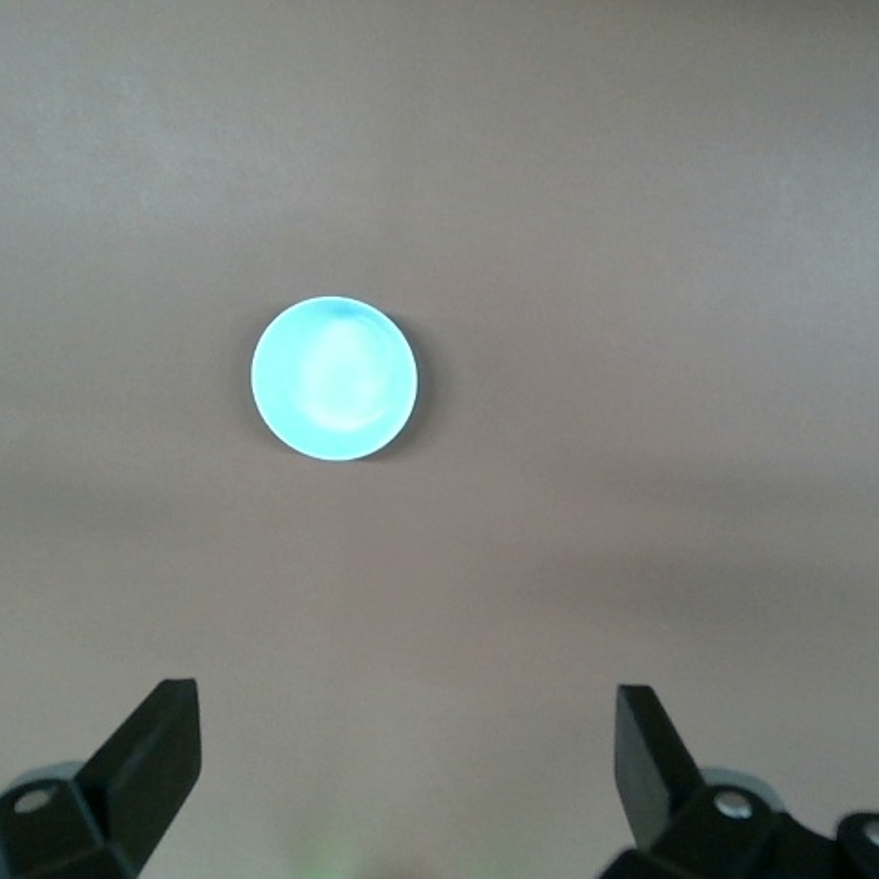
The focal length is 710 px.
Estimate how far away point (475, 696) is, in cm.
61.8
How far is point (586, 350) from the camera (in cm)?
55.3
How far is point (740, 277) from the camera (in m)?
0.54
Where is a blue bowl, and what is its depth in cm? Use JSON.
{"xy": [332, 378], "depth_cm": 55.4}
